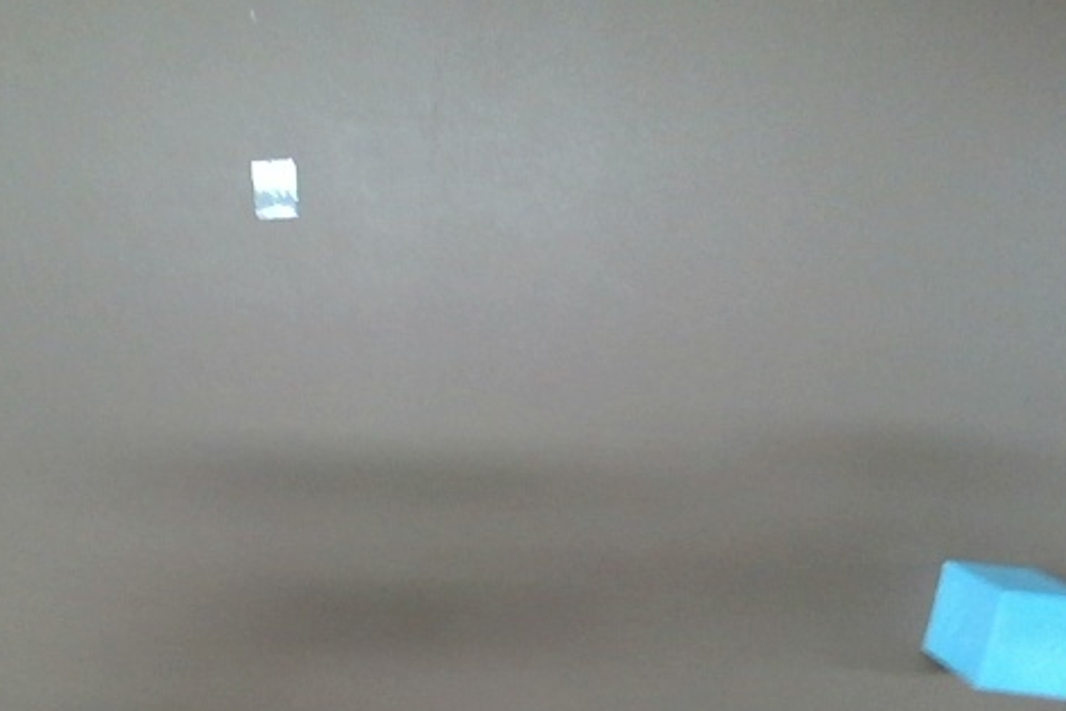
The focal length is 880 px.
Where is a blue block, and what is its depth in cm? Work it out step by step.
Location: (1012, 630)
Opposite edges: (996, 690), (1027, 569)
Apparent size = √((1027 − 996)² + (690 − 569)²) = 125 px
Actual size ≈ 8.0 cm
Depth = focal length × actual size / apparent size = 880 × 8.0 / 125 = 56.3 cm
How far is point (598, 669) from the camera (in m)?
0.578
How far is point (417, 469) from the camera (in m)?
0.547
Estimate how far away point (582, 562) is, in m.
0.560
